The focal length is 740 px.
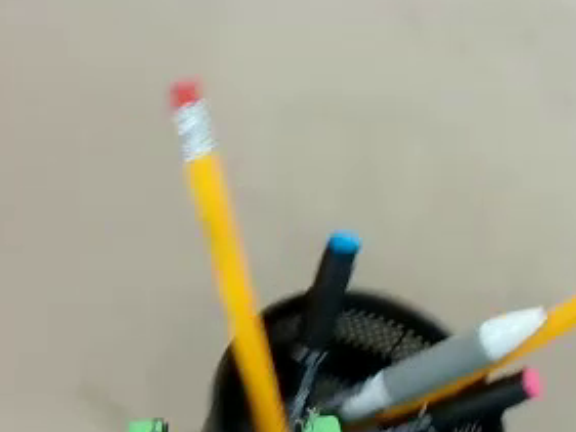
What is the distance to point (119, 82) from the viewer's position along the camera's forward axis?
14.74 inches

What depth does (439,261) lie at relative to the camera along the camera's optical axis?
1.161 feet

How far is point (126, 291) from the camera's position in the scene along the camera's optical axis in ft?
0.992

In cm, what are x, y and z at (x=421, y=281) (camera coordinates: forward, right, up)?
(34.3, 6.3, -3.0)

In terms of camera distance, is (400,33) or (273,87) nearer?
(273,87)

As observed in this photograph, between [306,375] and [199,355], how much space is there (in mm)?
94

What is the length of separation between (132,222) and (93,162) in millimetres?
38

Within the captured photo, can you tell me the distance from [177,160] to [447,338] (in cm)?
18.4

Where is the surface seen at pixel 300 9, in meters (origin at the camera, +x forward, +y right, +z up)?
(0.450, 0.009, 0.128)

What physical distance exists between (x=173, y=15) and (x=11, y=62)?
0.100 m

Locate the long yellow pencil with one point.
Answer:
[236, 312]

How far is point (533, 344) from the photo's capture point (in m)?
0.193

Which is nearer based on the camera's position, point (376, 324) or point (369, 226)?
point (376, 324)

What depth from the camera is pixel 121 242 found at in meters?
0.316

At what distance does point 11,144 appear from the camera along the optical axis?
33.5cm

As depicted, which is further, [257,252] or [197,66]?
[197,66]

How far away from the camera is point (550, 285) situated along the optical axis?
362 millimetres

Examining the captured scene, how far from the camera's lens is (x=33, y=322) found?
0.931 ft
